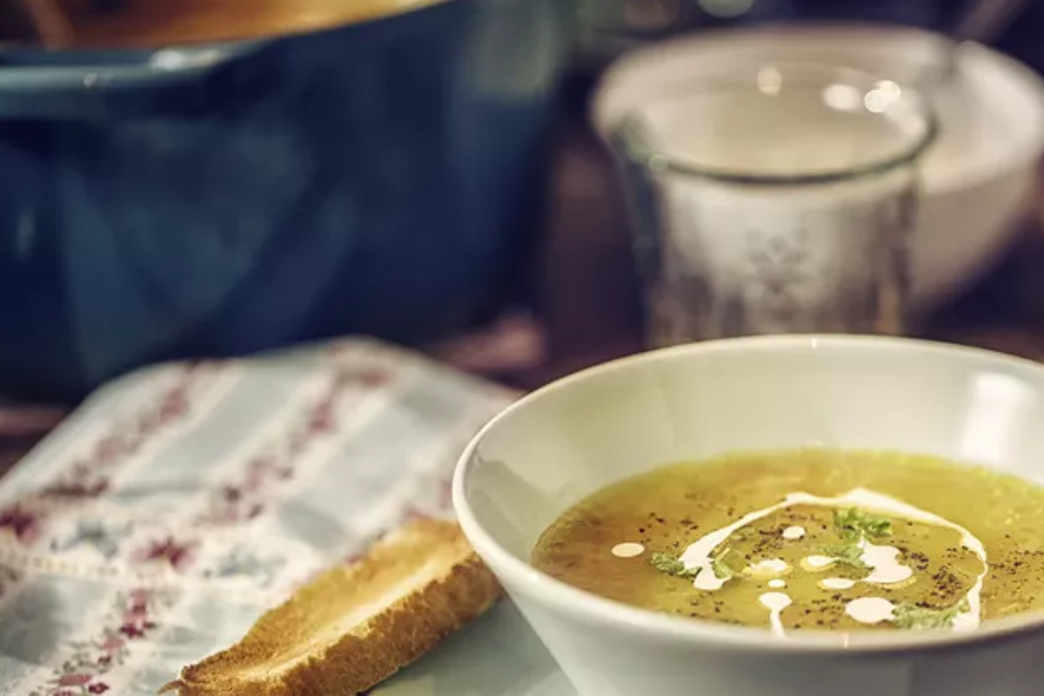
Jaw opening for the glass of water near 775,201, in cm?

~8.7cm.

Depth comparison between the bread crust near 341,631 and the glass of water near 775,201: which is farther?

The glass of water.

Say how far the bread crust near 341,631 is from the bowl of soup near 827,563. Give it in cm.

~11.0cm.

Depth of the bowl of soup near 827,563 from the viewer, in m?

~0.561m.

